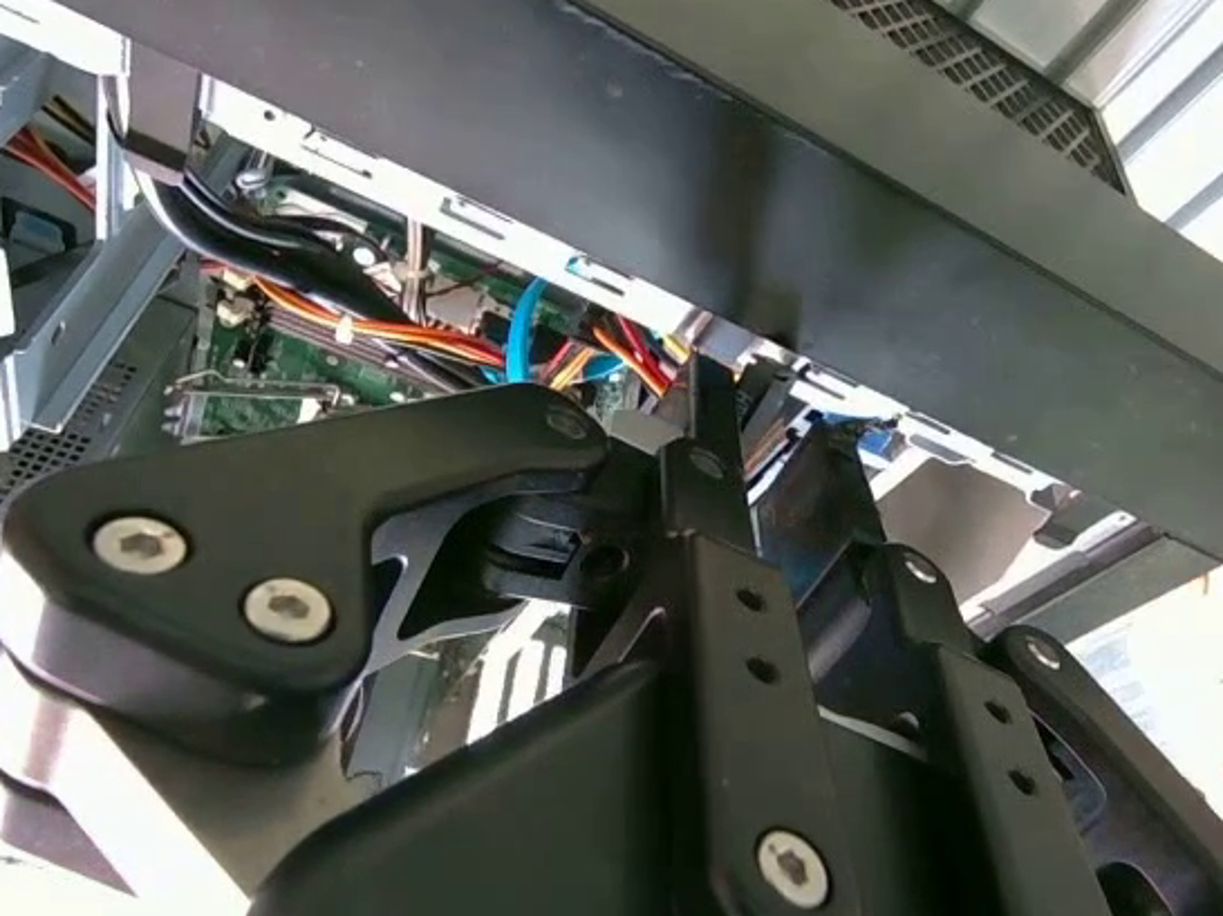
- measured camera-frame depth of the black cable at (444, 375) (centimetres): 30
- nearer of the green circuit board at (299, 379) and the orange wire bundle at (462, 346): orange wire bundle
